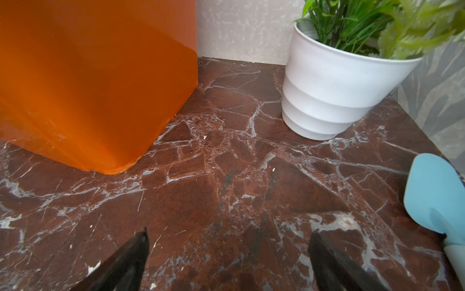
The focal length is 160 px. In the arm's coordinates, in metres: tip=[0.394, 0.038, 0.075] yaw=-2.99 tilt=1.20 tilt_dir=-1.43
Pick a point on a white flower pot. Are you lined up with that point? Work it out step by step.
White flower pot: pixel (334, 90)
Spot straight below the gripper: (221, 262)
Error right in the picture ≈ 0.112 m
Error up in the picture ≈ 0.125 m
Picture right, in the arm's axes = (cos(yaw), sin(yaw)) = (cos(-2.99), sin(-2.99)) = (-0.989, -0.151)
Picture up, in the arm's axes = (-sin(yaw), cos(yaw)) = (0.151, -0.989)
Move = error right × picture right + error up × picture up = 0.112 × (-0.989, -0.151) + 0.125 × (0.151, -0.989) = (-0.092, -0.141) m
New position = tip + move = (0.394, 0.038) + (-0.092, -0.141) = (0.302, -0.103) m
Distance to move = √((-0.092)² + (-0.141)²) = 0.168 m
Lined up (within 0.02 m)? 0.168 ≥ 0.02, so no
